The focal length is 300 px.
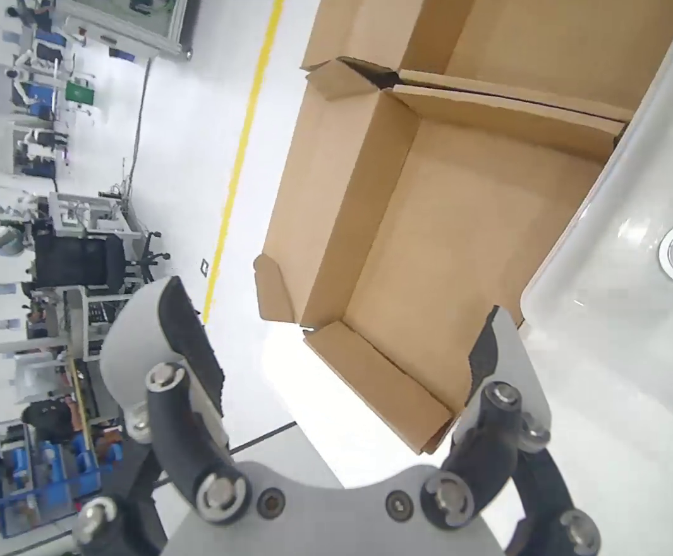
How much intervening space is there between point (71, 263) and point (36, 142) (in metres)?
4.125

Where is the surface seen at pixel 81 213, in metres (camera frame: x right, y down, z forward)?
(-3.038, -0.774, 3.474)

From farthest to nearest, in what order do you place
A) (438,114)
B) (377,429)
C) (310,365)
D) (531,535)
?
(310,365)
(377,429)
(438,114)
(531,535)

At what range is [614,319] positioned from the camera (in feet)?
0.786

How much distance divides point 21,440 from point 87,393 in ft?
7.848

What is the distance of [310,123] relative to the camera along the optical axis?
1.719ft

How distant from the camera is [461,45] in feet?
1.064

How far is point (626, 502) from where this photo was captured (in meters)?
0.234

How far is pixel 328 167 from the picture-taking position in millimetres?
419

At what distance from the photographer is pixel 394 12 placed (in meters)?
0.316

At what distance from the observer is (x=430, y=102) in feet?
0.983

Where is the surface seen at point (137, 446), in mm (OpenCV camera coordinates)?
(-53, 45, 75)

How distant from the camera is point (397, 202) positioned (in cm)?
38.6

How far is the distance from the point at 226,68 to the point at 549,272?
2519 millimetres

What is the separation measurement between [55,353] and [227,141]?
373.0cm

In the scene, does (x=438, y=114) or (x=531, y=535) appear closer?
(x=531, y=535)

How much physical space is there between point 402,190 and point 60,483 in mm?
6026

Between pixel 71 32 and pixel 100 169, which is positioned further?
pixel 100 169

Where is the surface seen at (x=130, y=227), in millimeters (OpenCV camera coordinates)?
(-2559, -631, 3677)

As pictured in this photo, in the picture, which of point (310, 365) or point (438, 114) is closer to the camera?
point (438, 114)

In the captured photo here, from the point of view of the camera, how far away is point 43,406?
3.061m

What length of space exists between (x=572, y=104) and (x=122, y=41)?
3.287m

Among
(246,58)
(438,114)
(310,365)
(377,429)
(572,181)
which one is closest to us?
(572,181)
